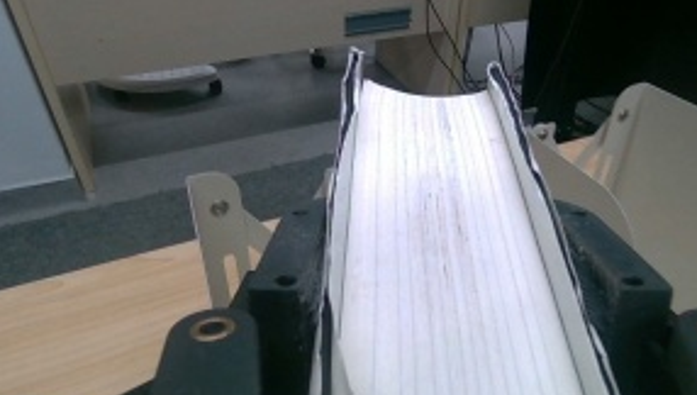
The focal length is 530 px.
Operator: For this image, determine the depth of point column 215, row 49.
Robot: 146.1 cm
Operator: From this vantage point, how far off is point column 13, row 313?
Robot: 41.5 cm
Operator: Estimate the distance from the camera to the book at pixel column 444, row 308.
Robot: 8.4 cm
Operator: I need to know: is point column 86, row 325 over 18 cm from the camera? (yes/no)
Robot: Yes
Operator: How far away from the viewer does point column 166, row 203 sit?
Robot: 155.1 cm
Operator: Identify whichever of point column 3, row 91 and point column 629, row 330 lies farther from the camera.
Robot: Point column 3, row 91
Operator: Compute the depth of point column 349, row 315 in camera coordinates.
Robot: 8.3 cm
